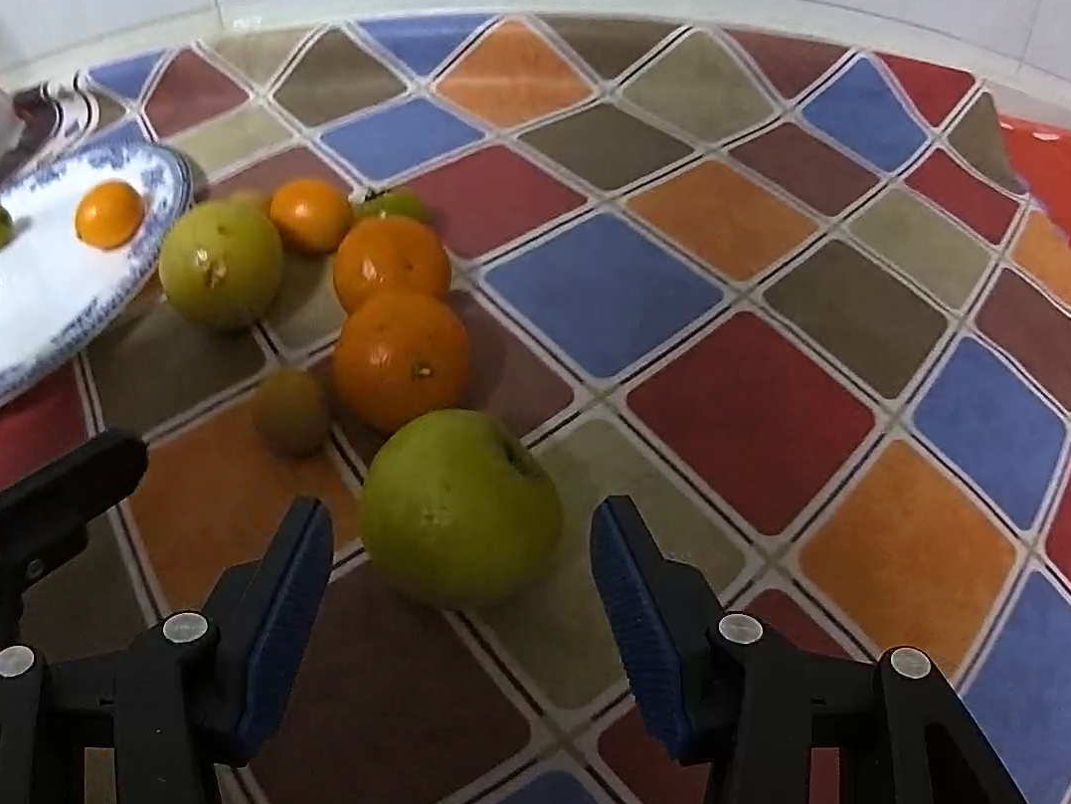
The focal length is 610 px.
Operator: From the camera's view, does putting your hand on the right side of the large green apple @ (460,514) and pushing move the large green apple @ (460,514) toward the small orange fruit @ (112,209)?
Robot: yes
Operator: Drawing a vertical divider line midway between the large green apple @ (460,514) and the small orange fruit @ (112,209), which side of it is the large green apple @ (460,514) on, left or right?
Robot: right
